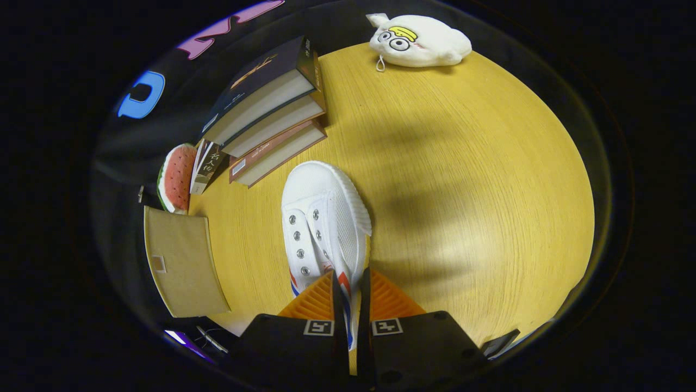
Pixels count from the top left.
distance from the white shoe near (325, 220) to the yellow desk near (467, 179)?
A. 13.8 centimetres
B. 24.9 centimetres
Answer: A
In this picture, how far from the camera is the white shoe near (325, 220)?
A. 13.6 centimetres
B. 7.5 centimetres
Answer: A
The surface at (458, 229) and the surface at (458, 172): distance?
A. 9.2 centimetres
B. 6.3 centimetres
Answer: B
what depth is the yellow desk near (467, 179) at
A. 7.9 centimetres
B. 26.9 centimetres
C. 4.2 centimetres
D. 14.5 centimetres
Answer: D
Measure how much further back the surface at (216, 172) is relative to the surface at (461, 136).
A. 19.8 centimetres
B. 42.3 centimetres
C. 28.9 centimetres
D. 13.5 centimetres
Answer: A
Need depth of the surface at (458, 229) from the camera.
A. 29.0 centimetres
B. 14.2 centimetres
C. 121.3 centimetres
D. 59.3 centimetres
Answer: B
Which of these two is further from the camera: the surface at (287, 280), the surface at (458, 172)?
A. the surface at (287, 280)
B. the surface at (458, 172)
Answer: A
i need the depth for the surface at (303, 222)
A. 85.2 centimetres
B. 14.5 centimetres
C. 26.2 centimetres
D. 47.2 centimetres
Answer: B
